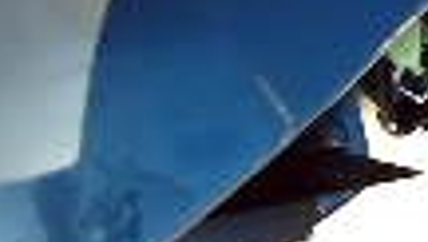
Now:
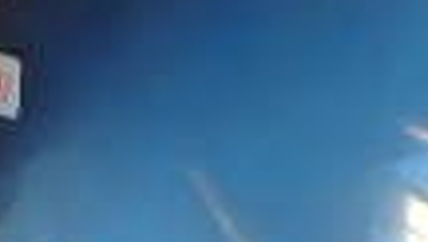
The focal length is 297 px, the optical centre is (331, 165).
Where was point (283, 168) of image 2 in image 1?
out of view
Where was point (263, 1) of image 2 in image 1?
out of view
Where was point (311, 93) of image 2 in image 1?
out of view
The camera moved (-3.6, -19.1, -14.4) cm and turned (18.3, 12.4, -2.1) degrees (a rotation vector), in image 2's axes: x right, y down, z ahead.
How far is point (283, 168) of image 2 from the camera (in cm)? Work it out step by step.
Same point in image 1: out of view, so can't triangulate
Estimated depth ≈ 12.1 cm
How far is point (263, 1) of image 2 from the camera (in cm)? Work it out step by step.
Same point in image 1: out of view, so can't triangulate
Estimated depth ≈ 8.8 cm
